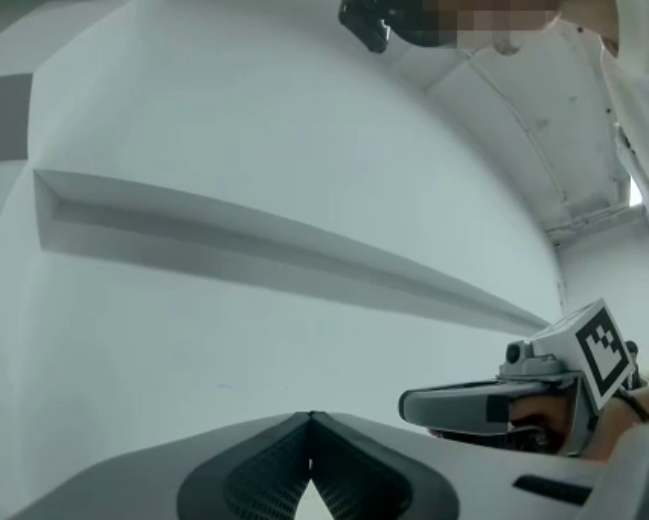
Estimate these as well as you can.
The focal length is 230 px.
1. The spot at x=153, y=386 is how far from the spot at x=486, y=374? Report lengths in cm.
153.7 cm
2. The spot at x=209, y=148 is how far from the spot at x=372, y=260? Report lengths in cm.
58.2 cm
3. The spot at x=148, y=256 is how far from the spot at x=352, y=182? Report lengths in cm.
63.2 cm
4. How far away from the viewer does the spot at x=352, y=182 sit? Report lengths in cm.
72.8 cm
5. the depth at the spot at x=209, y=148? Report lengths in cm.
52.7 cm
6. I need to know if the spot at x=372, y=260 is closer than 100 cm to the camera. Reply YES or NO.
YES
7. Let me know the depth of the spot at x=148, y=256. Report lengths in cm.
51.2 cm
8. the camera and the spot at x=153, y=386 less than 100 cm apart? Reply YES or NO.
YES
